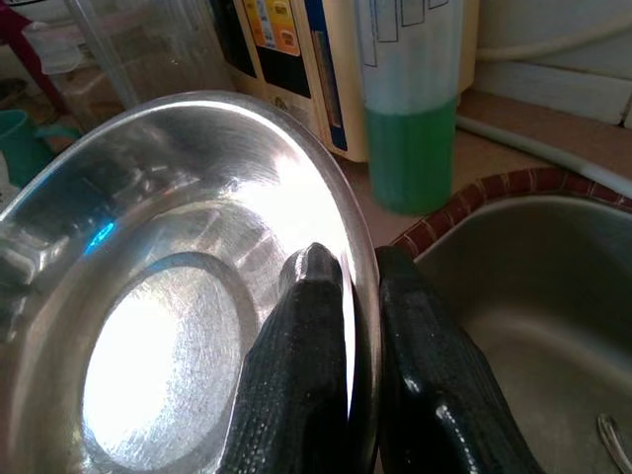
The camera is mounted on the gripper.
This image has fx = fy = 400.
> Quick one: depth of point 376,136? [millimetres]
258
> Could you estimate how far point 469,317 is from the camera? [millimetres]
356
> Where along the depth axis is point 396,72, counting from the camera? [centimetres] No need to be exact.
22
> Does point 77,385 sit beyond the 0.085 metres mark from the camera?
Yes
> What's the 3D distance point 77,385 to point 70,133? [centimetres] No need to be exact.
26
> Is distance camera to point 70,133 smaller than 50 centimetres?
Yes
